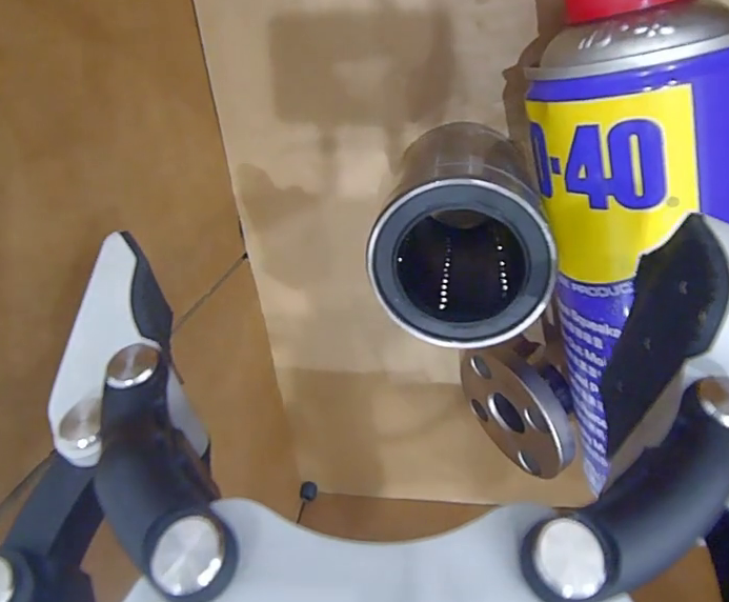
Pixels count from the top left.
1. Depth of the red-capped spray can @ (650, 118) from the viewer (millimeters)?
108 millimeters
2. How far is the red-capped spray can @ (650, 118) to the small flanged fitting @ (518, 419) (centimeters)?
13.4 centimeters
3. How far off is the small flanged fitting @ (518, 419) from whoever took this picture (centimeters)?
20.7 centimeters
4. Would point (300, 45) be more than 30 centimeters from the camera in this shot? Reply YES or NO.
NO
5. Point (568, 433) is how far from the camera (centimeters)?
18.5 centimeters
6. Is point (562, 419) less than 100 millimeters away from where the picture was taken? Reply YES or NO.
NO
